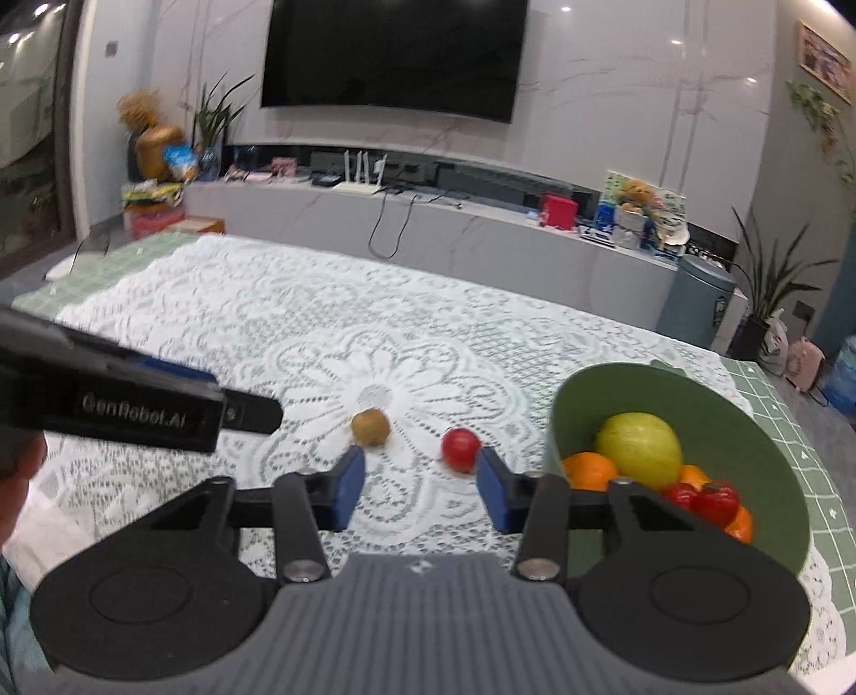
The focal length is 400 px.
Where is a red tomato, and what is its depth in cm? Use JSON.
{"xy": [459, 445], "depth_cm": 26.6}
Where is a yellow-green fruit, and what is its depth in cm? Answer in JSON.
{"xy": [640, 442], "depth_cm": 23.2}
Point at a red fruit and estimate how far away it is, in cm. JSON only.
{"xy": [717, 503], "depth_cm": 17.9}
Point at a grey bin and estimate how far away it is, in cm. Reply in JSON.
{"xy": [702, 288], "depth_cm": 114.8}
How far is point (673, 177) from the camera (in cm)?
138.5
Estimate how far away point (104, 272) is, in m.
0.490
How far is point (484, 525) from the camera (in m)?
0.237
